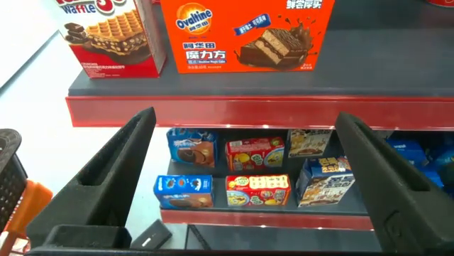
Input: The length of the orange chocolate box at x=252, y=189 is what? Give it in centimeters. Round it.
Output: 15 centimeters
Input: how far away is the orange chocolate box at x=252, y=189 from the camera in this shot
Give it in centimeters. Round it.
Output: 54 centimeters
